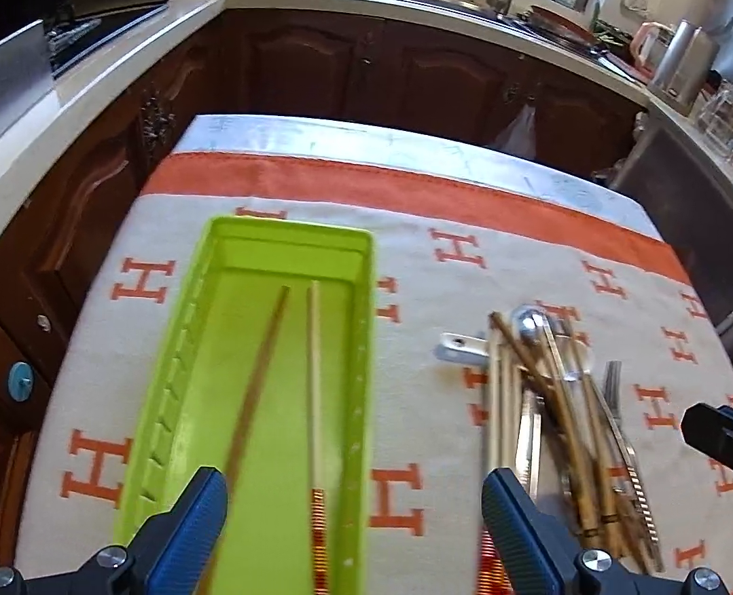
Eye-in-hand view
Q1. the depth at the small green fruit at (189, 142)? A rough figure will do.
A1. no small green fruit in view

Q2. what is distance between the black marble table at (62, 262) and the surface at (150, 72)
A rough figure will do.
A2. not in the image

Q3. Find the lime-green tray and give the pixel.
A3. (363, 340)

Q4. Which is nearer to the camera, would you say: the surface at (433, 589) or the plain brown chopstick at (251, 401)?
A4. the surface at (433, 589)

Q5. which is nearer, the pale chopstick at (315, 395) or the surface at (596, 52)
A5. the pale chopstick at (315, 395)

